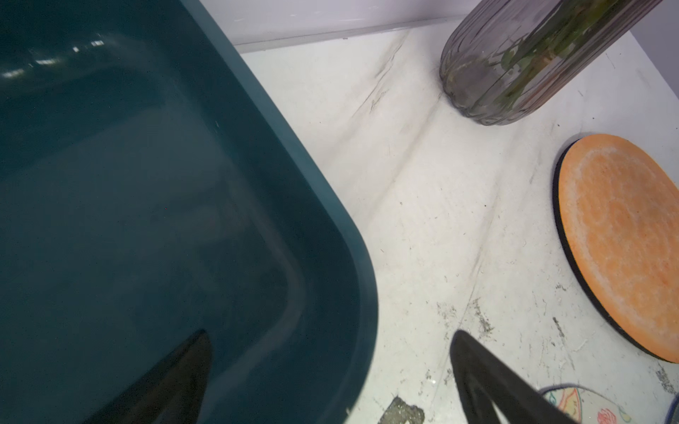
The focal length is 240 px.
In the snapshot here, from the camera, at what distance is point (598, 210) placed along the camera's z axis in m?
0.235

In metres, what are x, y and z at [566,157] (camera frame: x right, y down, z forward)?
(0.239, -0.050, 0.245)

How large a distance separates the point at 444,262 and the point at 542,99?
157 mm

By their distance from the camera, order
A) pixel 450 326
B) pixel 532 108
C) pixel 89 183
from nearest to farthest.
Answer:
pixel 89 183
pixel 450 326
pixel 532 108

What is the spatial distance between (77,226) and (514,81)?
31.0 cm

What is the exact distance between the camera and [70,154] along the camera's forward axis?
13.5cm

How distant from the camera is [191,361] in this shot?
0.265 feet

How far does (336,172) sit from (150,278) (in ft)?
0.431

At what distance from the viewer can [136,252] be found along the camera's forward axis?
0.435 ft

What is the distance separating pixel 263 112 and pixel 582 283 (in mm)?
292

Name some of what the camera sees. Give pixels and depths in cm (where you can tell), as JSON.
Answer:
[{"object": "dark teal storage box", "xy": [147, 183], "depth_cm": 14.3}, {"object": "plain orange coaster", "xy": [625, 238]}]

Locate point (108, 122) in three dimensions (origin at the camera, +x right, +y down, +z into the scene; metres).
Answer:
(-0.139, -0.050, 0.145)

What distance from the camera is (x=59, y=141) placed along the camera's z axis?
13.6 centimetres

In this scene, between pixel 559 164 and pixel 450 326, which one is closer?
pixel 450 326

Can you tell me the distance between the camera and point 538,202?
0.227 meters

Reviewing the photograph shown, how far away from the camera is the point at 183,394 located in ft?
0.255

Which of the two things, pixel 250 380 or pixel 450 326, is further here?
pixel 450 326

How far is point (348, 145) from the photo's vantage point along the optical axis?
194mm
